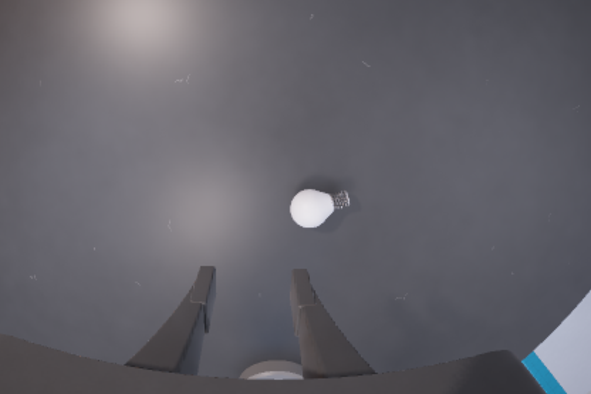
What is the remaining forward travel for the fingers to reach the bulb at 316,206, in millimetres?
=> 131mm.
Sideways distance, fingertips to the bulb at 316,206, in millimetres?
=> 45mm right.
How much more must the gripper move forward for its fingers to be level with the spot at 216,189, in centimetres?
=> 16.3cm.
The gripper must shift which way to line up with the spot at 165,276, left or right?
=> Left.
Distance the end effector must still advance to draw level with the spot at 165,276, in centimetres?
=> 16.5cm.
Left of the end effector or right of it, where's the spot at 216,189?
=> Left.
